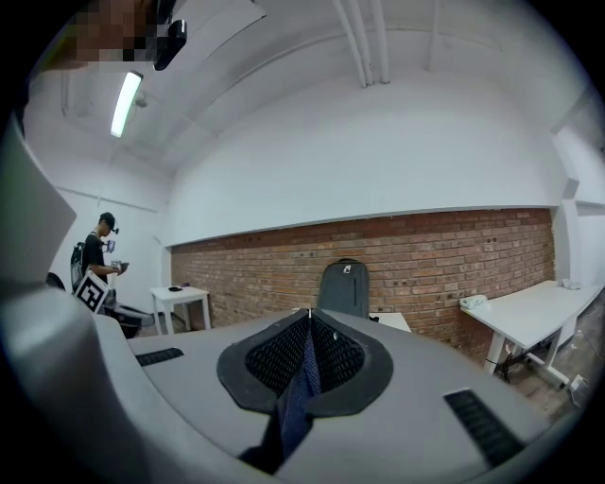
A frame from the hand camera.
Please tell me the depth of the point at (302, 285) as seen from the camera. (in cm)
about 110.2 cm
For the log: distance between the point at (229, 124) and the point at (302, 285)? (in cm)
about 239.3 cm
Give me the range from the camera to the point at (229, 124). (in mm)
about 1588 mm
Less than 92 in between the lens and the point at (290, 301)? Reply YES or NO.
YES
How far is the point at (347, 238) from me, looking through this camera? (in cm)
about 101.7 cm
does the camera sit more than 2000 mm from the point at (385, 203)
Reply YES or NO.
NO
